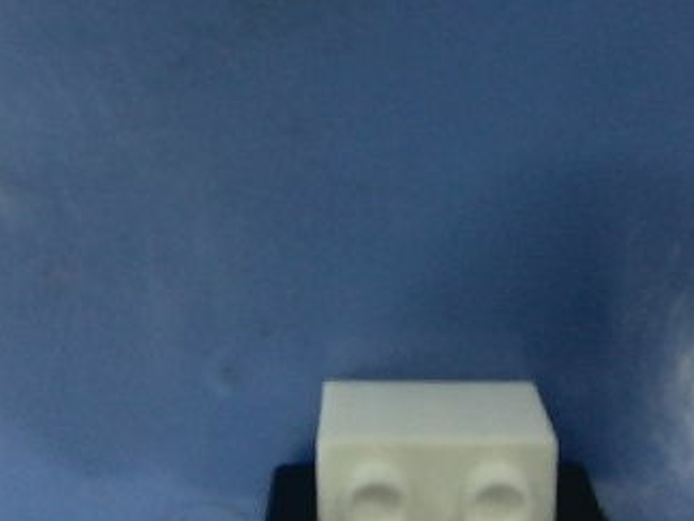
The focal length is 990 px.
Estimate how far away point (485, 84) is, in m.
0.140
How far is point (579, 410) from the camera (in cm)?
14.8
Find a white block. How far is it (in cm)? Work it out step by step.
Pixel: (433, 468)
Edge pixels: (320, 516), (553, 516)
Span in the image = 553 - 320 = 233 px
True span ≈ 3.2 cm
Depth = focal length · true span / span in the image = 990 · 3.2 / 233 = 13.6 cm
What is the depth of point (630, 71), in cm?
13.9
